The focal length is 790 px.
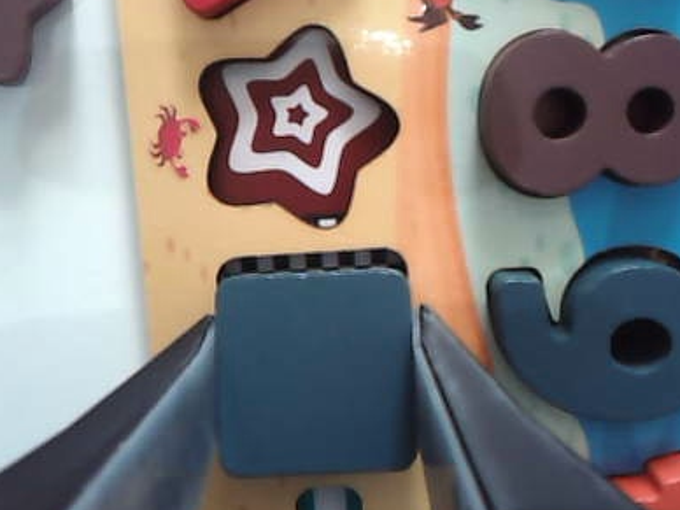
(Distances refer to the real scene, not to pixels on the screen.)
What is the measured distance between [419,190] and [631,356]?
4.5 cm

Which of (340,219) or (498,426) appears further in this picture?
(340,219)

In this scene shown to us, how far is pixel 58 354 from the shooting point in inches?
5.47

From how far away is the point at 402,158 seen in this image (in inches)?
5.14

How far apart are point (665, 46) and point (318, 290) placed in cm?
6.5

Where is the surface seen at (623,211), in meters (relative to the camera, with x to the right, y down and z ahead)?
(0.047, -0.007, 0.132)

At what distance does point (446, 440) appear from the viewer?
0.306ft

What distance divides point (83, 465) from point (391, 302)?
0.053 metres

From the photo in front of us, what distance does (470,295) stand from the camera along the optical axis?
13.5 centimetres

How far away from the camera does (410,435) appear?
0.122m

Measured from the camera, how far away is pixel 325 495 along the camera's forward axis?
5.79 inches

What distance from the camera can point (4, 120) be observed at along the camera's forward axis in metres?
0.129

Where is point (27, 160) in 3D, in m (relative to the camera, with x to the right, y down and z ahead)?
(-0.051, -0.016, 0.132)

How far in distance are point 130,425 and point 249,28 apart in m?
0.066

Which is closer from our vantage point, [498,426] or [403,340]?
[498,426]

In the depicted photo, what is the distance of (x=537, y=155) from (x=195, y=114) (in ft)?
0.182

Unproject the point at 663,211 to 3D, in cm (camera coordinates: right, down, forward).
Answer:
(5.4, -0.7, 13.2)

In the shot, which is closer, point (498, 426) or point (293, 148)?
point (498, 426)

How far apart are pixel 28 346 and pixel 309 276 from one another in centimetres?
5.1

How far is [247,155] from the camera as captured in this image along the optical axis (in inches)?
5.29

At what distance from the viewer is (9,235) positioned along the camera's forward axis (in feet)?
0.437
